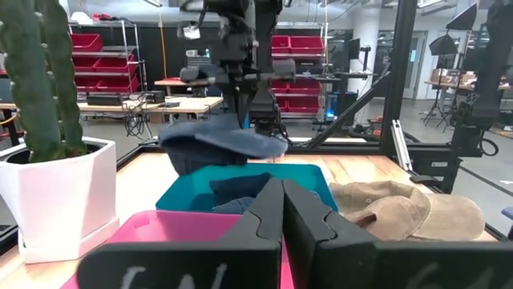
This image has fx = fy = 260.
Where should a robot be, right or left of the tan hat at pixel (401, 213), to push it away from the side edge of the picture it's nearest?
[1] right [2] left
1
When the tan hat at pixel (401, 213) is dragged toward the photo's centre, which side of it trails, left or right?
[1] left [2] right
2
